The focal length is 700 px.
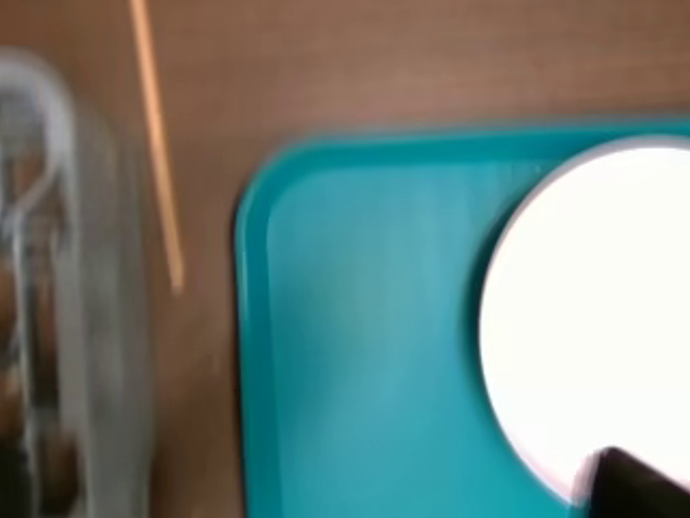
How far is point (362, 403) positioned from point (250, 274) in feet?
0.28

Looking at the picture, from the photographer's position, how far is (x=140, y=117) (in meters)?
0.35

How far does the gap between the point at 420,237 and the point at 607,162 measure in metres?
0.10

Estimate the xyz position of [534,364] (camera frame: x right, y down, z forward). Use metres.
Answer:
(0.092, 0.051, 0.348)

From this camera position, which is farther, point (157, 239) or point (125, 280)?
point (157, 239)

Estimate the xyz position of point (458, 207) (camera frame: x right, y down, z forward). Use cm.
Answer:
(5.8, -2.7, 36.1)

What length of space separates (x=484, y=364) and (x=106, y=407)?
0.17m

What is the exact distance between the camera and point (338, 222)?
0.35 m

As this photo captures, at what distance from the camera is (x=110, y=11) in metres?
0.34

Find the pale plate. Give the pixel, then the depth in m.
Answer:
(667, 323), 0.362 m

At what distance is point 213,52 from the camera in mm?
352

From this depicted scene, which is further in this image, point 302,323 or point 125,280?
point 302,323

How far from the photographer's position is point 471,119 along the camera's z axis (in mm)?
366

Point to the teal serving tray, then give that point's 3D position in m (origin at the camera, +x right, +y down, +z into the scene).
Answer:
(368,400), at (0.011, 0.071, 0.355)

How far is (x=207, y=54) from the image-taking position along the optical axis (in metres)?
0.35

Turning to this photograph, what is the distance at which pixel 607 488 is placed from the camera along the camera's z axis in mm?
89

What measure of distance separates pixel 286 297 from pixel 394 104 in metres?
0.11

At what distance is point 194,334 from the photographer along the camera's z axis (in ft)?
1.15

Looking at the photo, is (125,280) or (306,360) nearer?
(125,280)
